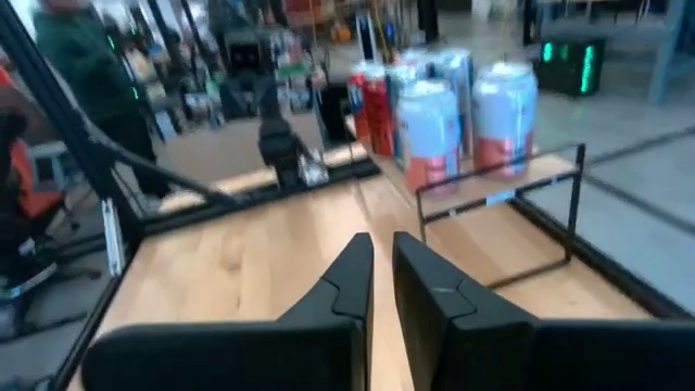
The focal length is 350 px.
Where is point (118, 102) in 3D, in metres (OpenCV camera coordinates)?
(-1.325, -0.538, 2.040)

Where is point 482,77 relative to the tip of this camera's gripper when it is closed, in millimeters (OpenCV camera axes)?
(135, -144, 268)

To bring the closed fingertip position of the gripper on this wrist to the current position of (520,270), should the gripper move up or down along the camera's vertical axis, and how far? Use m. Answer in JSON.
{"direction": "down", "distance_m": 0.085}

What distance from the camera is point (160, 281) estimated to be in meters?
0.628

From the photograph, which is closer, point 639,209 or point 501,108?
point 501,108

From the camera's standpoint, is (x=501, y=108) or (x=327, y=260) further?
(x=327, y=260)

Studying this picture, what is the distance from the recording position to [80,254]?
74.9 centimetres

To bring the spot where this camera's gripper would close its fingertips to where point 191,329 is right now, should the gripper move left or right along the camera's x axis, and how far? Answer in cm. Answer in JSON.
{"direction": "left", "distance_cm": 2.6}

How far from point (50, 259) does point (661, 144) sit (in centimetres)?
306.9

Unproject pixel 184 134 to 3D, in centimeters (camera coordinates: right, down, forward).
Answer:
(-91.0, -34.1, 196.9)

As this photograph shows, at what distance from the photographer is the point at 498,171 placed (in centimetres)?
40.4

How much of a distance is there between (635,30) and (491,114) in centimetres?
374.6

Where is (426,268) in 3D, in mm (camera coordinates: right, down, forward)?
(18, 17, 81)

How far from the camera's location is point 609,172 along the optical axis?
2.085 m

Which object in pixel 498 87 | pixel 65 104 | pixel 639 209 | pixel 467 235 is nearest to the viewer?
pixel 498 87

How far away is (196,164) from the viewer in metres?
2.020

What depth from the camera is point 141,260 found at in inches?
27.81

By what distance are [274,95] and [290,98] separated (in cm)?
3.4

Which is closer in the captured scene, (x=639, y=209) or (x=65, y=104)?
(x=65, y=104)

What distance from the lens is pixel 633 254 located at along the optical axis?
4.840 feet

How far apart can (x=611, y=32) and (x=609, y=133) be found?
4.159 feet

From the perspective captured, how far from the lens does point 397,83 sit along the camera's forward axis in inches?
17.10

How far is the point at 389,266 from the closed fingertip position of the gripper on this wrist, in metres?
0.448

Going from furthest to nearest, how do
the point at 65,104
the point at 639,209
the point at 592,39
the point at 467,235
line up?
the point at 592,39 > the point at 639,209 > the point at 65,104 > the point at 467,235

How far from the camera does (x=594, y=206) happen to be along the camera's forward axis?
181.1 cm

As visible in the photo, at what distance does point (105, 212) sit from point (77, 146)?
139mm

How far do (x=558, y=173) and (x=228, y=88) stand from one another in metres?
0.430
